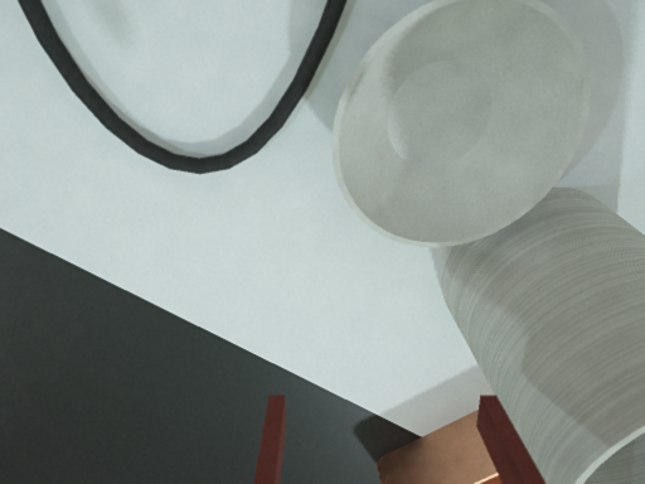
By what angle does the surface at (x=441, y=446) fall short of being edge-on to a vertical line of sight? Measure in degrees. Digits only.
0

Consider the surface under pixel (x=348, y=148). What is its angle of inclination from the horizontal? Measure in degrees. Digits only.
50

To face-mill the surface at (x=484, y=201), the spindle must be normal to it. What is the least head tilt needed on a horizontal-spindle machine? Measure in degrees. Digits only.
45

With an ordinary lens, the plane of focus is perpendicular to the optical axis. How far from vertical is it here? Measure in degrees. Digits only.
55

